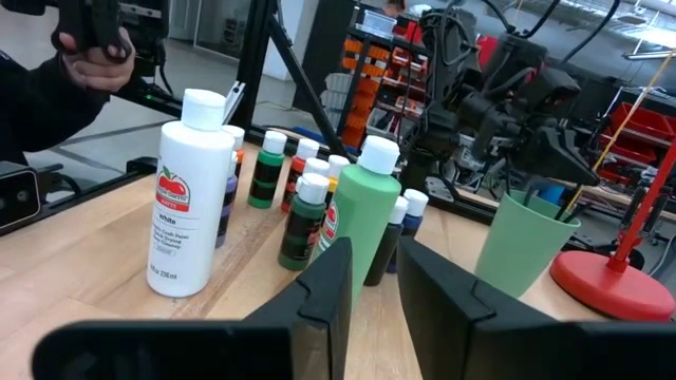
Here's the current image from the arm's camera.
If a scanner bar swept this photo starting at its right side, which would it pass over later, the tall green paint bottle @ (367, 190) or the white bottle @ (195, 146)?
the white bottle

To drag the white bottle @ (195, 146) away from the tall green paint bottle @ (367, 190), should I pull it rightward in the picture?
no

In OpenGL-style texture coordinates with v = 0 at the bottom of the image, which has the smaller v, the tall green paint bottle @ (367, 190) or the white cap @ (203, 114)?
the tall green paint bottle

